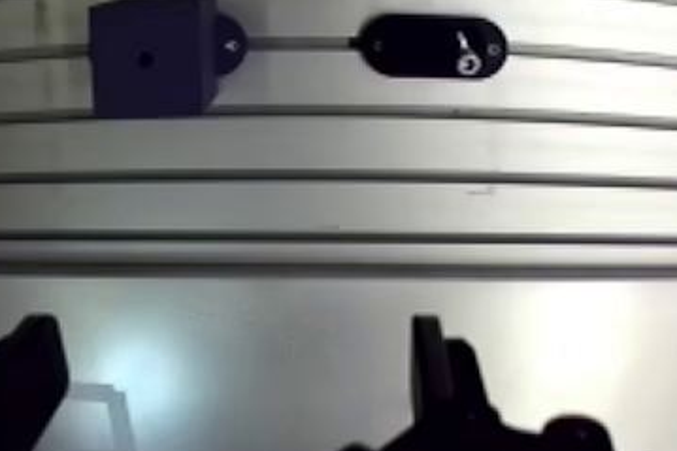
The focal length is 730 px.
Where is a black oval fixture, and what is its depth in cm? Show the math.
Position in the image: (412, 44)
Edges: (353, 43), (506, 49)
Size in pixels = sqrt((506 - 353)^2 + (49 - 43)^2) = 153 px
True size: about 10.9 cm
Depth = focal length * true size / size in pixels = 730 * 10.9 / 153 = 52.0 cm
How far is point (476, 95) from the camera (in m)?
0.523
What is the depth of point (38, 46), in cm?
49.5
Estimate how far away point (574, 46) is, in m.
0.508
